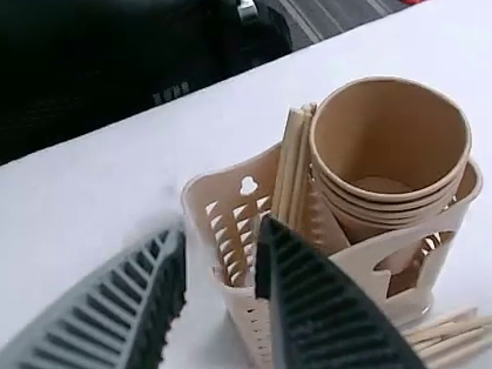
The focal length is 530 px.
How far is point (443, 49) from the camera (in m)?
0.538
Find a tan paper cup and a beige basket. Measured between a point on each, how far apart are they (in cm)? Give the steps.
Tan paper cup: at (388, 129), depth ≈ 29.8 cm
Beige basket: at (223, 200), depth ≈ 31.7 cm
Gap across the image ≈ 10.1 cm
Depth gap = 31.7 - 29.8 = 1.9 cm
Distance = √(gap across the image² + depth gap²) = √(10.1² + 1.9²) = 10.3 cm
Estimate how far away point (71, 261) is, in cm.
46.2
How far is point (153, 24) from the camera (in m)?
0.755
